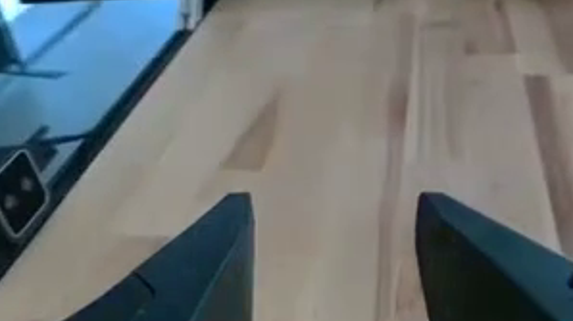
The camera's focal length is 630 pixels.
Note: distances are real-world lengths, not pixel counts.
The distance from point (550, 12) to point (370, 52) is 18.0 centimeters.
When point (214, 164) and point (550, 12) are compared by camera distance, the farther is point (550, 12).
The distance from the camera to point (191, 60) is 59.8 centimeters.
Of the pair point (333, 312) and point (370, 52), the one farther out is point (370, 52).
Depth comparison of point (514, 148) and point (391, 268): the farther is point (514, 148).
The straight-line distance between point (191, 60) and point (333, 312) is 34.4 centimeters.
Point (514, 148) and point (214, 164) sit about 20.6 centimeters from each other.
